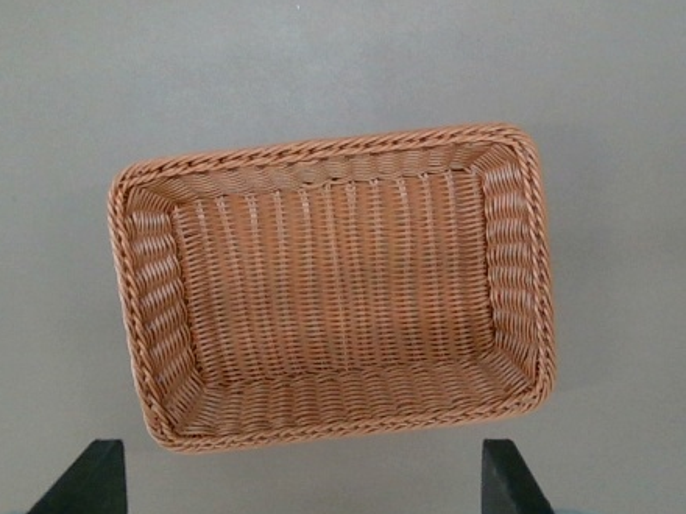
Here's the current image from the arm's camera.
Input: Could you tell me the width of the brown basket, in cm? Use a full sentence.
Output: The real-world width of the brown basket is close to 33.8 cm.
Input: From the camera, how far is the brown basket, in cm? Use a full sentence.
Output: From where the picture was taken, the brown basket is about 54.0 cm away.
